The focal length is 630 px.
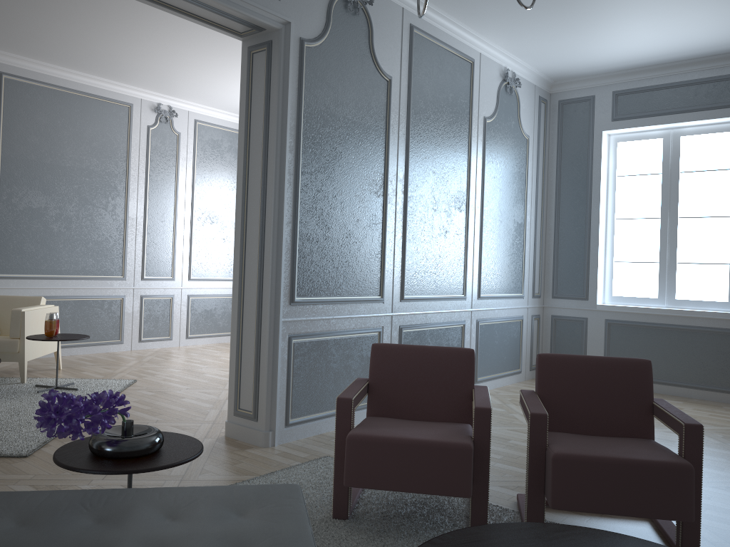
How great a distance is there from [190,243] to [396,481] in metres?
5.50

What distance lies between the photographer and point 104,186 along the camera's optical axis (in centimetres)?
638

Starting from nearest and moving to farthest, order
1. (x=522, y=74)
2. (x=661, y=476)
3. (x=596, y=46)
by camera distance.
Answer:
(x=661, y=476) < (x=596, y=46) < (x=522, y=74)

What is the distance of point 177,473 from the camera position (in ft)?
9.28

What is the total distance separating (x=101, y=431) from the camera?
5.61 feet

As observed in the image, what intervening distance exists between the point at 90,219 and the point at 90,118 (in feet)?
3.28

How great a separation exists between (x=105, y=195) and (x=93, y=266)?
722mm

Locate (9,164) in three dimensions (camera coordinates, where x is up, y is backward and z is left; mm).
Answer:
(879, -5686, 3197)

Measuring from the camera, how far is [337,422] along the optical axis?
2359mm

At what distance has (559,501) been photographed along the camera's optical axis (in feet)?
6.81

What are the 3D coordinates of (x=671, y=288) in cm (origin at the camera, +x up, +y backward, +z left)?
(-22, -538, -261)

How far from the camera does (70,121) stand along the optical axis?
6.10 metres

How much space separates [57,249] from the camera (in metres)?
6.03

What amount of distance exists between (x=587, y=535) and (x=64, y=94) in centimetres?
603

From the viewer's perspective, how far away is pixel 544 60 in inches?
208

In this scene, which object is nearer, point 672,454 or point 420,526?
point 672,454

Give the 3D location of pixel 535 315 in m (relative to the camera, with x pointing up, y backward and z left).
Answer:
(-0.49, -5.79, -1.56)

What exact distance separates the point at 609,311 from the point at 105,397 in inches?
186

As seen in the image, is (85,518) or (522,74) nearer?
(85,518)

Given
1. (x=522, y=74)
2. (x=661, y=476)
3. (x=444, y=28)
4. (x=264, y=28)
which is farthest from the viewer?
(x=522, y=74)

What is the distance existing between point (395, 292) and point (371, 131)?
104 centimetres

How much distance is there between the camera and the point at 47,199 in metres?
5.95

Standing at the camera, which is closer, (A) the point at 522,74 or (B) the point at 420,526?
(B) the point at 420,526
